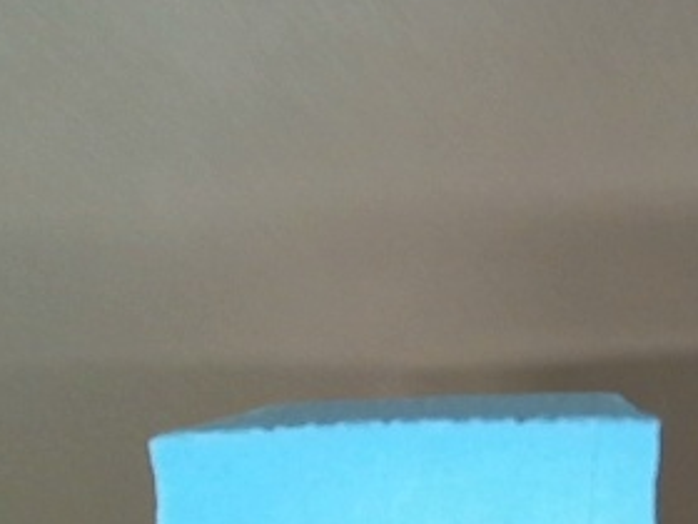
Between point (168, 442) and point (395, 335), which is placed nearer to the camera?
point (168, 442)

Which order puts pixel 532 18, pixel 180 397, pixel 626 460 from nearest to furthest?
pixel 626 460 < pixel 532 18 < pixel 180 397

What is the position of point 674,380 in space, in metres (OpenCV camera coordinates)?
(0.078, 0.028, 0.224)

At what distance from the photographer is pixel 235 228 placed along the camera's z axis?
24.2 cm

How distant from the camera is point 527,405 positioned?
4.98 inches

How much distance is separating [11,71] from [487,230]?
0.386 ft

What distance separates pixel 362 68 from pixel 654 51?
0.07m

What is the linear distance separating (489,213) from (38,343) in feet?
0.39

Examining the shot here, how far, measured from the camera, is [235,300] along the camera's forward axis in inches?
9.61

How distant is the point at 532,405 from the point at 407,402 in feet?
0.10

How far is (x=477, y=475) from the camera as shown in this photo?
0.352 feet

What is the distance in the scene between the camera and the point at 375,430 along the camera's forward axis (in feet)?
0.36

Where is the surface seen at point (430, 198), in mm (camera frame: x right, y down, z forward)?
(19, -15, 231)

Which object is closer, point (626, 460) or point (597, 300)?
point (626, 460)

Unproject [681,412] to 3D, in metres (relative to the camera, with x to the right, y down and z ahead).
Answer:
(0.081, 0.036, 0.224)

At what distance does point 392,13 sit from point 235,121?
0.04 m

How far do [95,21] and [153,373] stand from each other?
8.4 centimetres

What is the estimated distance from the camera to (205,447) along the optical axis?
11.1 centimetres

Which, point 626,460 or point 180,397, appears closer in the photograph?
point 626,460

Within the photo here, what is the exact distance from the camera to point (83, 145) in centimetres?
24.6

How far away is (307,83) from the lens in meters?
0.23

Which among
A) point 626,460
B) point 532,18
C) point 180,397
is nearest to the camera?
point 626,460

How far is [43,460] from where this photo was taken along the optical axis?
0.26 m
